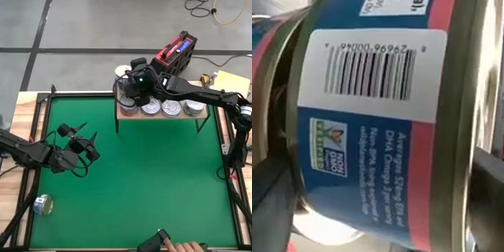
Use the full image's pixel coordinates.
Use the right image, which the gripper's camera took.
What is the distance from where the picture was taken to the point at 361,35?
8.8 cm

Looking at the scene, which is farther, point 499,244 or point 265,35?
point 265,35

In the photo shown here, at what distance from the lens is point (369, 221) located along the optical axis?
0.098 meters

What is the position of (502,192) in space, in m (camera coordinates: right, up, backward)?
(0.026, -0.014, -0.085)

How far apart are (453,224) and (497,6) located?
0.176 feet

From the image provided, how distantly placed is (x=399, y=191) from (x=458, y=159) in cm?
1.6

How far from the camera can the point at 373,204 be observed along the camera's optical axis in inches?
3.65

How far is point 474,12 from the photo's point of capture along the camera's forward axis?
0.269 ft

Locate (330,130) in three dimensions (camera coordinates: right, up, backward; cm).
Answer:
(-1.1, -0.1, -9.0)

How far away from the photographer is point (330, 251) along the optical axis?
1947 millimetres

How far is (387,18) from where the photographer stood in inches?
3.47

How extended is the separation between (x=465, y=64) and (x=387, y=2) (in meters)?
0.025

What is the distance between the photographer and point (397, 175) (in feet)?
0.286

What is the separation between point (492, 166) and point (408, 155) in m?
0.023

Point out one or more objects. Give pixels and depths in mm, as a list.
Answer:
- blue-and-red labelled tin [387,94]: 85 mm

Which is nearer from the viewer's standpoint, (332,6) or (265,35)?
(332,6)

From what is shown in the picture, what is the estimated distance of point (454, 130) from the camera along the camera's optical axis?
8.1cm
